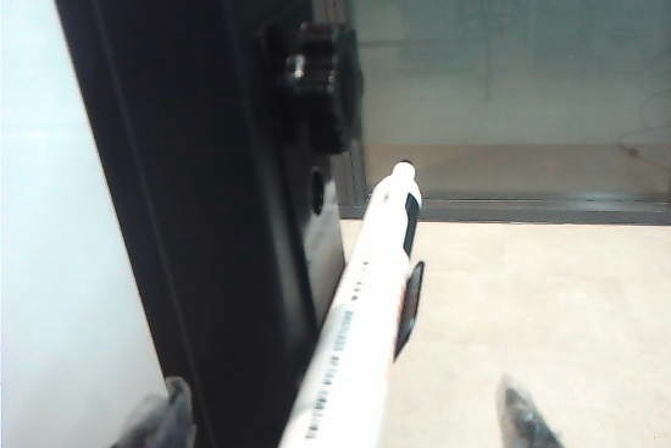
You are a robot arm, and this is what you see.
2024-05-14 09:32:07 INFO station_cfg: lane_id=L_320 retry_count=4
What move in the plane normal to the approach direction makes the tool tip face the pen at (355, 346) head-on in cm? right 0.2 cm / up 0.7 cm
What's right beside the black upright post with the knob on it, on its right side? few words A white pen
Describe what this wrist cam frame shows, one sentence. A white pen with a dark clip and printed text is next to a black post with a knob, with a pale floor and a glass panel behind and two gripper fingertips at the bottom edge.
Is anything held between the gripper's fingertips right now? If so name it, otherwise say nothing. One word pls Nothing
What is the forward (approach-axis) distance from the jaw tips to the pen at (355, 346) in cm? roughly 0.6 cm
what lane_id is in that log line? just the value L_320
